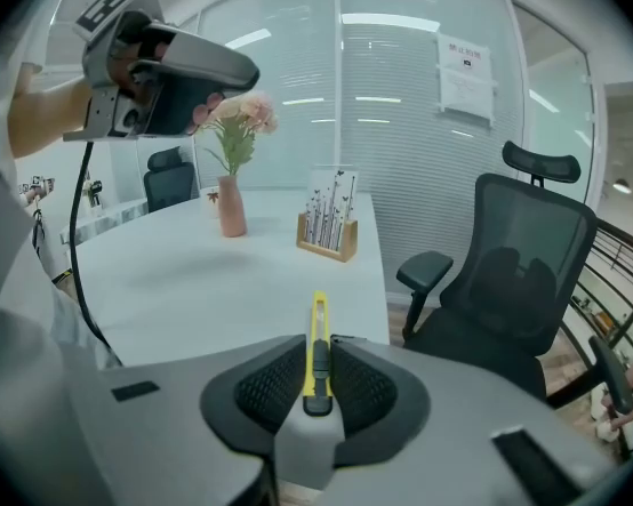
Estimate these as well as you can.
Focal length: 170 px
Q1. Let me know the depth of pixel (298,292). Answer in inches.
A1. 8.1 in

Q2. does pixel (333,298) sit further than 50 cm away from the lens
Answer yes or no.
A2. No

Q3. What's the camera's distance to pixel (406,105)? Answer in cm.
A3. 67.0 cm

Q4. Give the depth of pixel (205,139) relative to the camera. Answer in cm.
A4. 101.9 cm

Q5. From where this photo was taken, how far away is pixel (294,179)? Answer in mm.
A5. 1007 mm

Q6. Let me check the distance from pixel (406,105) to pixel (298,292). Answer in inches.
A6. 41.6 in

